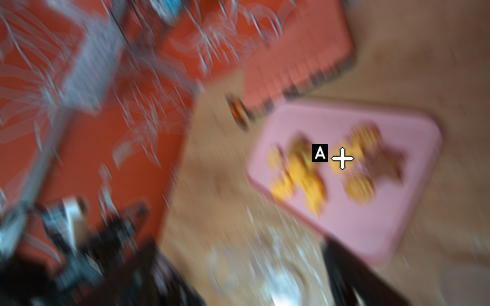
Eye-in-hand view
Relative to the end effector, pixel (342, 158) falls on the right.
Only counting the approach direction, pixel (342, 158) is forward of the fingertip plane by 19.5 cm.
